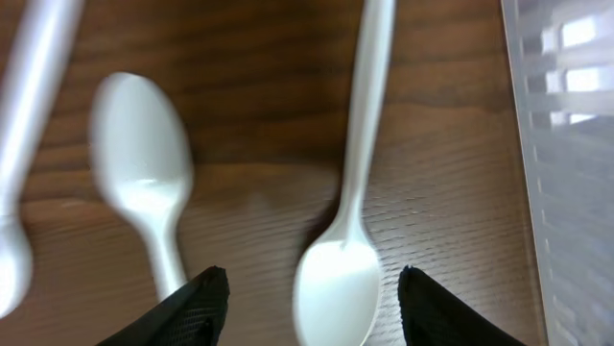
Rotate this picture by 180°. Which side is the white utensil seen at (48, 27) on relative to the spoon seen at (141, 162), left or right? right
If you reflected this image in a mirror held along its bottom edge, would the reflection show the white utensil seen at (48, 27) to the right or left of the spoon seen at (141, 162)? left
Moving your eyes downward from the top of the picture, which do you hit first: the spoon seen at (141, 162) or the white utensil seen at (48, 27)? the white utensil
Ranking the objects by how close they appear to the image's bottom edge, closest first, does the spoon seen at (141, 162) rank above the white utensil seen at (48, 27)? yes
